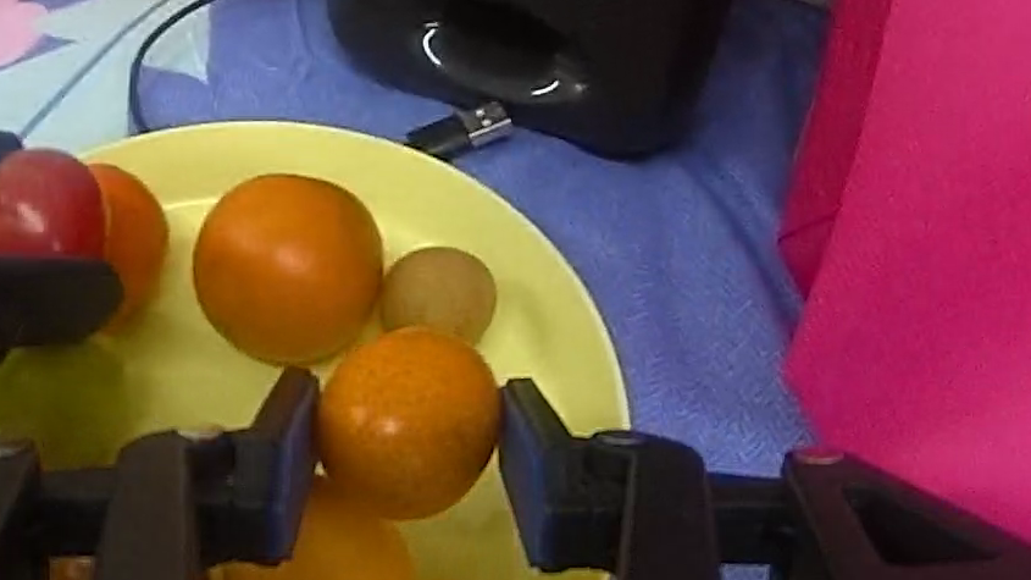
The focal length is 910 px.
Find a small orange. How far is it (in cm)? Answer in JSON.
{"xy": [139, 232], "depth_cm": 20.5}
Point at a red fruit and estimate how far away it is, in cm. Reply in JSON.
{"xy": [38, 204], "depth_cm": 16.9}
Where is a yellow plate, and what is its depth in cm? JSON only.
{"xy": [153, 375], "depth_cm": 20.4}
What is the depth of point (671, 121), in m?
0.250
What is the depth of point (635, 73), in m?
0.241
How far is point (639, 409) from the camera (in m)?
0.193
